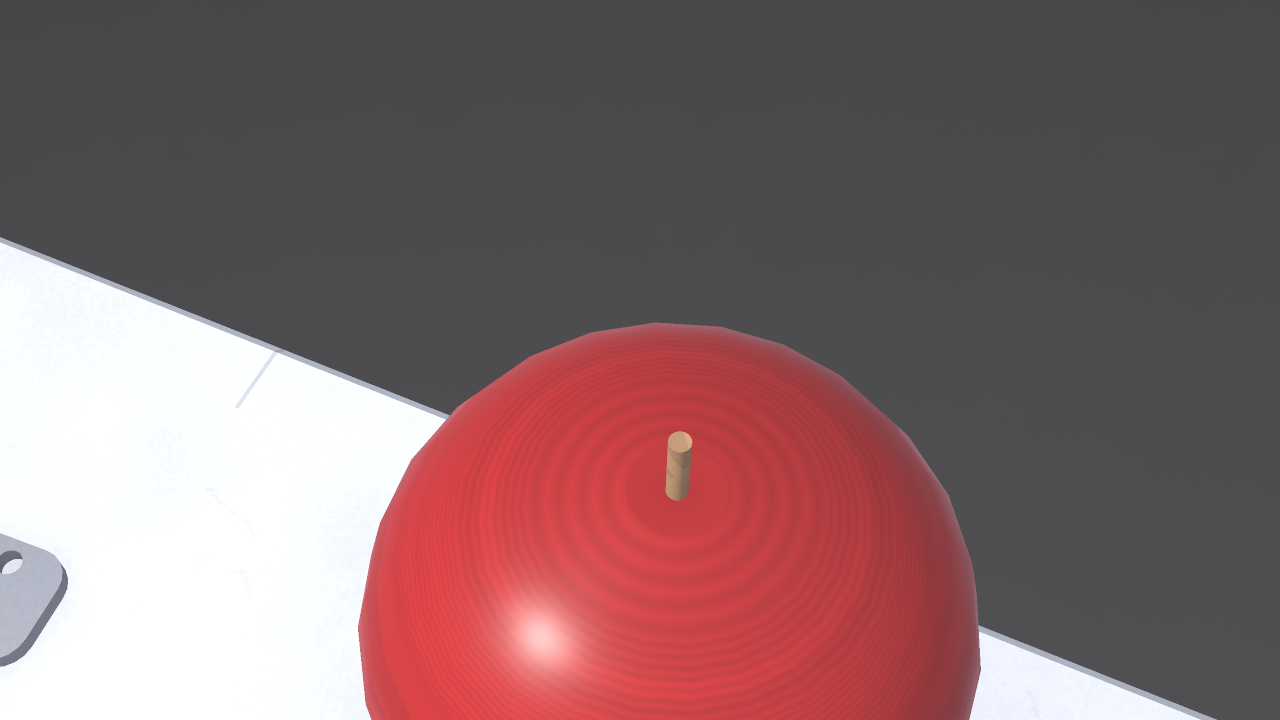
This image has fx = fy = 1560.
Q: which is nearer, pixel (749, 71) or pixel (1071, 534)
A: pixel (1071, 534)
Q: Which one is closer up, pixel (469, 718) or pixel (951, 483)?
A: pixel (469, 718)
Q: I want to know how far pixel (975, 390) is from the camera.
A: approximately 42.9 inches
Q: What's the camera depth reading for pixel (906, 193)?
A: approximately 46.8 inches
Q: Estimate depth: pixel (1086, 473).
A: approximately 41.5 inches
